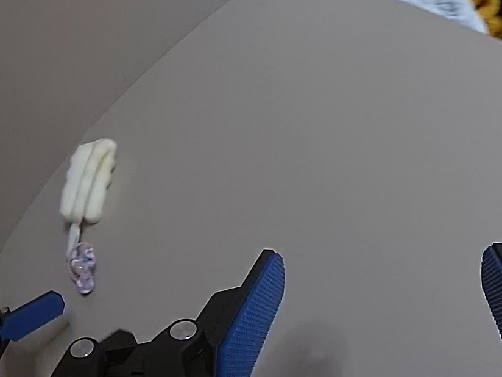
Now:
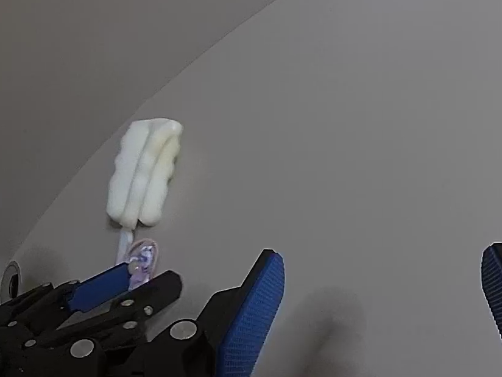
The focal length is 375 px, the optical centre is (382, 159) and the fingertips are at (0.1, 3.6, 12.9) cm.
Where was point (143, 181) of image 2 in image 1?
[86, 185]
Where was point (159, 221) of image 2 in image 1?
[100, 219]
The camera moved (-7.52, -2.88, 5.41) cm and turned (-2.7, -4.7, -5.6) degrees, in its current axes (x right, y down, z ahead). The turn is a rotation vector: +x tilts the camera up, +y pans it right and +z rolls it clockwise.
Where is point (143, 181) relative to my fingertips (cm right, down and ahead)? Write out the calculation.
In image 1: (86, 185)
Lens distortion: too large to triangulate
Estimated depth ≈ 22.0 cm
Right of the camera ≈ -16.5 cm
Down from the camera ≈ 1.5 cm
Offset = (right, down, depth) − fingertips = (-16.5, 1.5, 22.0) − (0.1, 3.6, 12.9) = (-16.6, -2.1, 9.1) cm
Between the fingers? no
